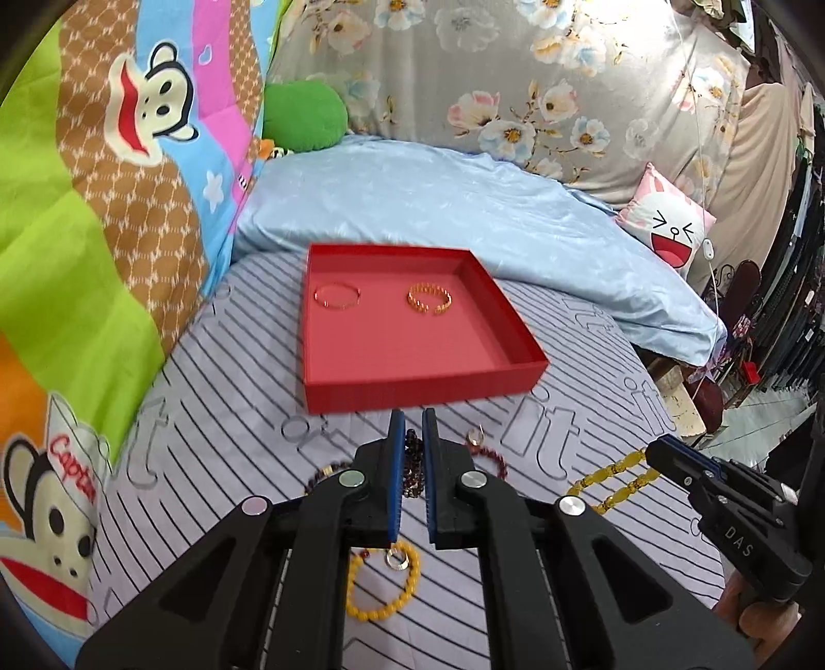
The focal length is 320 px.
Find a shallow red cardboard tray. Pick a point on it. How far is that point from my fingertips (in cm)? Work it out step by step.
Where the fingertips would meet: pixel (411, 417), depth ≈ 13.1 cm
Shallow red cardboard tray: pixel (376, 354), depth ≈ 34.3 cm
Ahead = object depth − fingertip depth = 34.3 − 13.1 = 21.2 cm
Right of the fingertips ≈ -3.9 cm
Down from the fingertips ≈ -1.3 cm
Distance = √(ahead² + right² + down²) = √(21.2² + (-3.9)² + (-1.3)²) = 21.6 cm
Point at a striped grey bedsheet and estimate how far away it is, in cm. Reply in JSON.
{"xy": [221, 431], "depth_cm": 23.7}
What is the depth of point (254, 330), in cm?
33.5
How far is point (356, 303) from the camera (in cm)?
39.8
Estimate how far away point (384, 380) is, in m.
0.256
